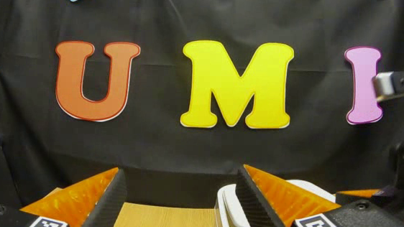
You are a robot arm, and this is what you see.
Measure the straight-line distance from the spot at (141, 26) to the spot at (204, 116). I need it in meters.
0.371 m
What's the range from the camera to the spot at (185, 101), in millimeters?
663 mm
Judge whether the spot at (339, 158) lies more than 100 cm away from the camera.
no
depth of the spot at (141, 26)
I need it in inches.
25.6 in
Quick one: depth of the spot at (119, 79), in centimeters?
64.6 cm
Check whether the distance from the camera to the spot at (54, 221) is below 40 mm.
no
